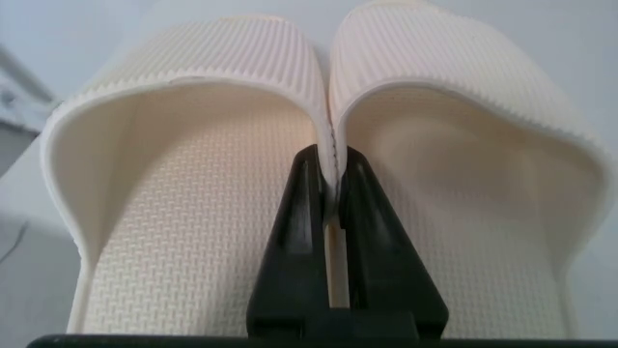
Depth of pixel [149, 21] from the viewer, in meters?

Close to 0.298 meters.

